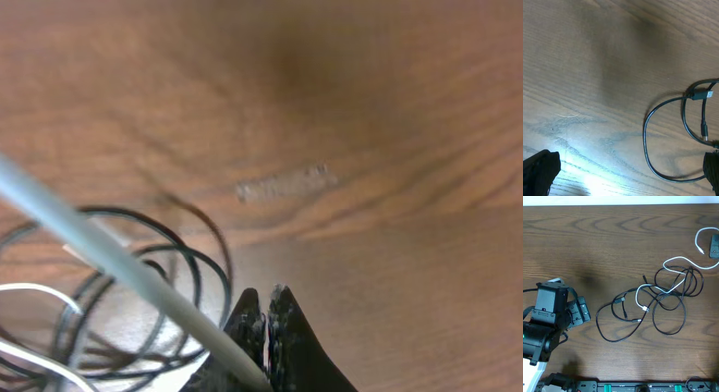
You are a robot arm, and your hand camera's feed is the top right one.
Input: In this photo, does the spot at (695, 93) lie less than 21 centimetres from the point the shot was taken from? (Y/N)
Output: N
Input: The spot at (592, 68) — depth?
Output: 29.5 centimetres
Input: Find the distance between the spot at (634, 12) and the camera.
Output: 30.7 centimetres
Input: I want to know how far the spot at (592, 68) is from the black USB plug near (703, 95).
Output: 20.0 centimetres
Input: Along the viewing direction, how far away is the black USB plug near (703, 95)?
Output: 30.8 centimetres
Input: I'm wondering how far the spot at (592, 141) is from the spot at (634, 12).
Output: 23.2 centimetres
